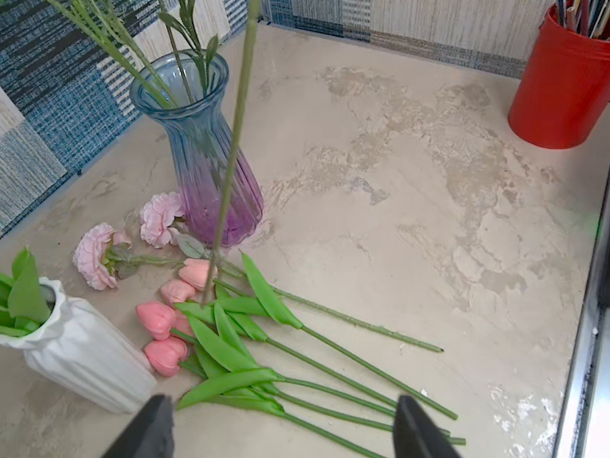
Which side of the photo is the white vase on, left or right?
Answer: Left
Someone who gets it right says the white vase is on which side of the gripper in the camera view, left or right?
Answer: Left
